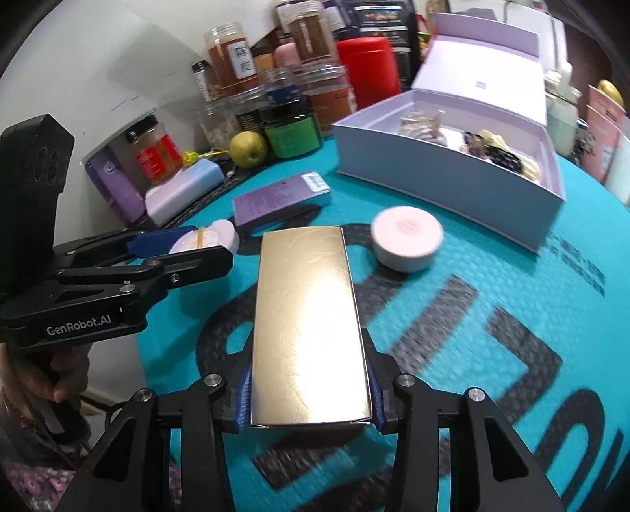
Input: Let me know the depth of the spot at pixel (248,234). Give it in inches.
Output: about 8.5 in
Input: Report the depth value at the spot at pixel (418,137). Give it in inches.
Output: about 9.2 in
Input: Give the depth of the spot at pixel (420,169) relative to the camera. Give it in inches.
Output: about 7.1 in
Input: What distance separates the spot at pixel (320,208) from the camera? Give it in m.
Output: about 0.222 m
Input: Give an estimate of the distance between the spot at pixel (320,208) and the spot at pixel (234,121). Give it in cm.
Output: about 25.1 cm
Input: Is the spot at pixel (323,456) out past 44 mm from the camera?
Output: yes
